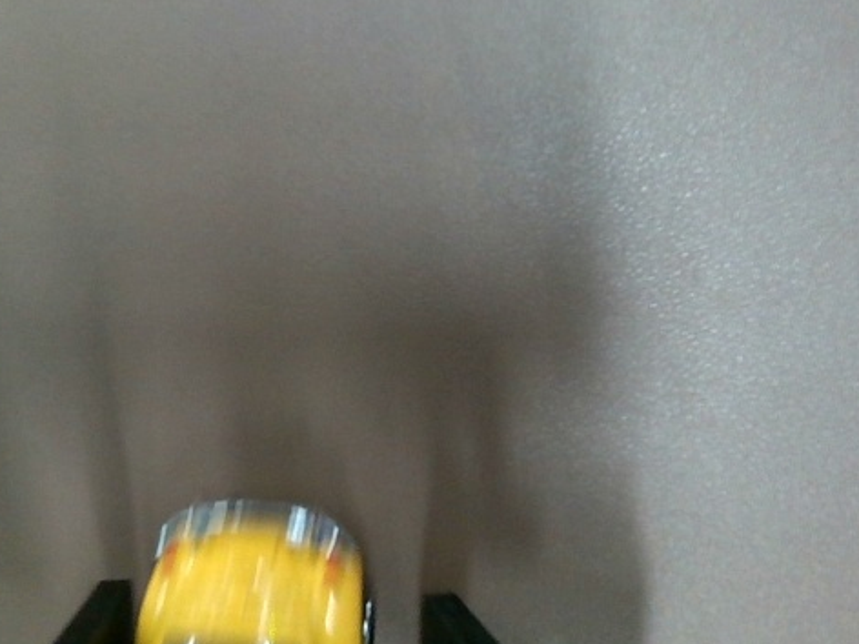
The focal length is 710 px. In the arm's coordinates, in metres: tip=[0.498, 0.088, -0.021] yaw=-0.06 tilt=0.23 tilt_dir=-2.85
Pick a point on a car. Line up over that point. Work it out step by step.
Car: at (253, 635)
Where the gripper would land: (283, 609)
Error right in the image ≈ 0.006 m (measured parallel to the ground, though from here the point appears left of the landing spot)
Error up in the image ≈ 0.018 m (measured parallel to the ground, though from here the point appears below the landing spot)
Image right, in the arm's axes = (cos(yaw), sin(yaw)) = (cos(-0.06), sin(-0.06)) = (0.998, -0.060)
Image up, in the arm's axes = (-sin(yaw), cos(yaw)) = (0.060, 0.998)
Move = error right * image right + error up * image up = 0.006 * (0.998, -0.060) + 0.018 * (0.060, 0.998) = (0.007, 0.018) m
New position = tip + move = (0.498, 0.088) + (0.007, 0.018) = (0.505, 0.106) m
Length of the move = sqrt(0.007^2 + 0.018^2) = 0.019 m
Already lined up (within 0.02 m)? 0.019 < 0.02, so yes
